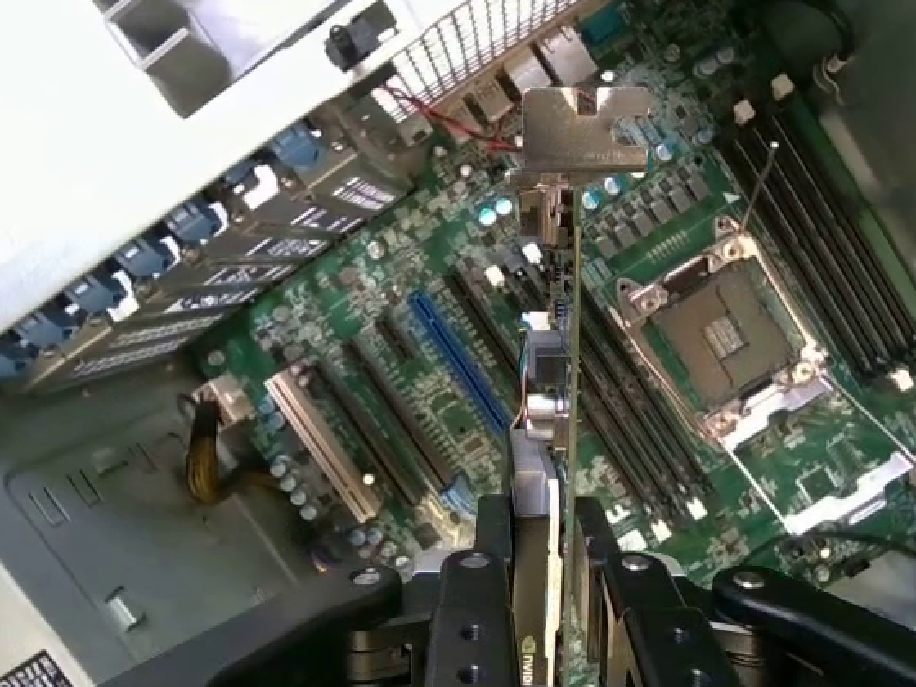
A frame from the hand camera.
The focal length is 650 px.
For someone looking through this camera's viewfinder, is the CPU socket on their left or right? Right
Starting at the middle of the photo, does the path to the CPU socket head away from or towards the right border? Towards
